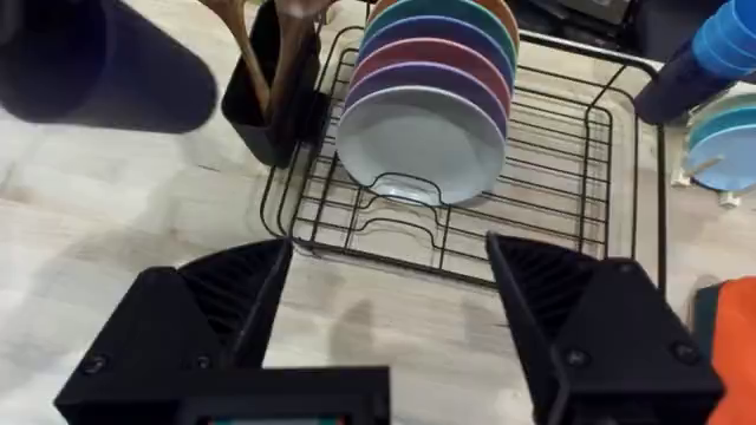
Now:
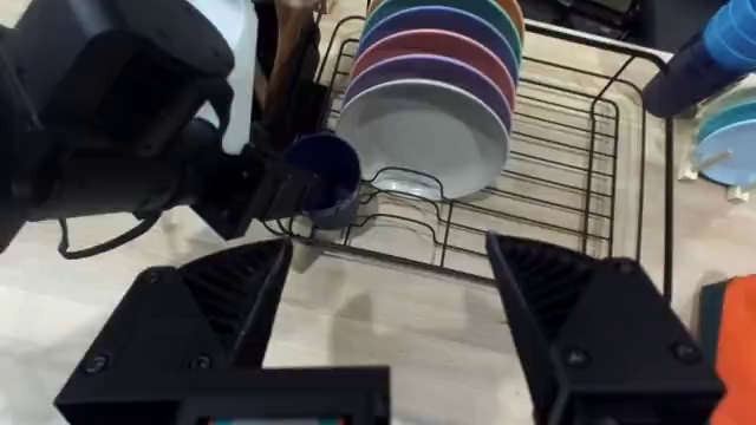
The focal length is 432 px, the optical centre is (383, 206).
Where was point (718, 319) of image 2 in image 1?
[713, 321]
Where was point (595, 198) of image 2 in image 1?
[591, 203]
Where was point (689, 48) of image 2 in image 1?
[679, 58]
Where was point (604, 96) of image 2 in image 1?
[597, 104]
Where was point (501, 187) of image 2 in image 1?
[498, 192]
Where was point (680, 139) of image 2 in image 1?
[673, 146]
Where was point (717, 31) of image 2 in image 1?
[706, 40]
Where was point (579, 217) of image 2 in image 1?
[575, 222]
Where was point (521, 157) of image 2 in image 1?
[517, 163]
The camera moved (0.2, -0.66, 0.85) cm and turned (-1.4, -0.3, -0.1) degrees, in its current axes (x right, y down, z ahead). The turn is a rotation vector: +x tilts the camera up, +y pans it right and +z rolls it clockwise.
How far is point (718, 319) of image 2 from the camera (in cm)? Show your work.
In image 1: (713, 321)
Lens distortion: small
Without the rotation = (713, 321) rotated by (1.4, 0.3, 0.1) degrees = (714, 311)
Parallax in y = 311 − 319 = -8 px, too small to triangulate
Depth ≈ 48.6 cm
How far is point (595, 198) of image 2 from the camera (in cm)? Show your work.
In image 1: (591, 203)
Lens distortion: small
Without the rotation = (591, 203) rotated by (1.4, 0.3, 0.1) degrees = (594, 193)
Parallax in y = 193 − 198 = -5 px, too small to triangulate
Depth ≈ 53.7 cm
